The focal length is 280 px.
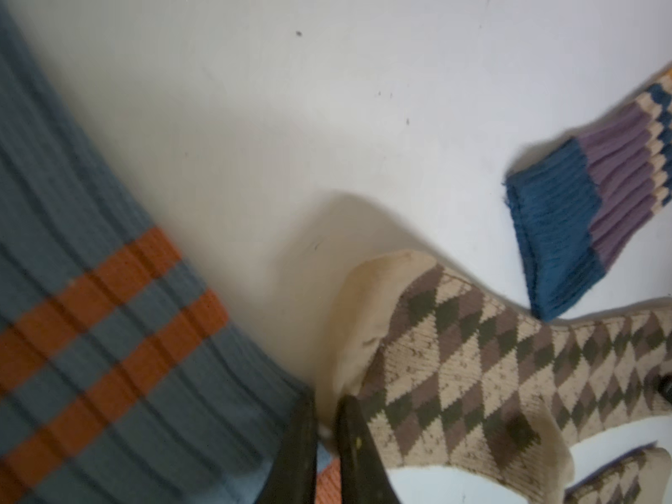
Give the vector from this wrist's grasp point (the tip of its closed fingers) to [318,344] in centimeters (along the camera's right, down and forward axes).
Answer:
(-0.3, -2.0, 0.1)

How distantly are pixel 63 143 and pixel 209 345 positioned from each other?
57 millimetres

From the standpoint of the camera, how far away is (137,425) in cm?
7.4

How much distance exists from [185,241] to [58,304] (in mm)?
30

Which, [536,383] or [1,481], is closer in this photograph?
[1,481]

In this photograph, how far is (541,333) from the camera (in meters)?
0.139

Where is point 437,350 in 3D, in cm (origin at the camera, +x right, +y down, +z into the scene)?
(3.9, 3.6, 11.1)

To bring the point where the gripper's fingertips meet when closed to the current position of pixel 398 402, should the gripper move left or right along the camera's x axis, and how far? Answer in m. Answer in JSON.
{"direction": "right", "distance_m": 0.026}

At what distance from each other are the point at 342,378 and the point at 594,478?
239 mm

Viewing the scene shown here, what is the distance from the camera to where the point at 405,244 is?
0.343ft

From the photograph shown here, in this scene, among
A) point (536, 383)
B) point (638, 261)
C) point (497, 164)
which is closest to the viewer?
point (497, 164)

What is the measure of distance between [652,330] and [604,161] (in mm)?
132

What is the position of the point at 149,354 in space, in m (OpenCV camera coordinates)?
(-0.050, 0.025, 0.074)

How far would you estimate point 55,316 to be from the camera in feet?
0.208

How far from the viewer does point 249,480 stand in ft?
0.294

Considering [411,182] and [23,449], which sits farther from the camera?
[411,182]

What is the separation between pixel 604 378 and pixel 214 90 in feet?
0.801

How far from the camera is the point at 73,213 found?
0.064 metres

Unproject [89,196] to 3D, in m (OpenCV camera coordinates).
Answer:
(-0.058, -0.012, 0.065)

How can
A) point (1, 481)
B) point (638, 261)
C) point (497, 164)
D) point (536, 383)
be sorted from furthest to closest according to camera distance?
point (638, 261) > point (536, 383) > point (497, 164) > point (1, 481)

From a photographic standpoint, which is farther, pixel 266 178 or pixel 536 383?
pixel 536 383

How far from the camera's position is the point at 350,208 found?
93mm

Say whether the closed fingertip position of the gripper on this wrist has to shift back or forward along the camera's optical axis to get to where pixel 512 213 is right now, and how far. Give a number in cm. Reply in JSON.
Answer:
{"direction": "forward", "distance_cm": 2.9}

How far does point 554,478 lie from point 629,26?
0.201 metres

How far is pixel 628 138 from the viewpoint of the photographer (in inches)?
5.45

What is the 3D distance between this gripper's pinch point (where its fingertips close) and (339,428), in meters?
0.009

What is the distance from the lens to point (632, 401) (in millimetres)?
196
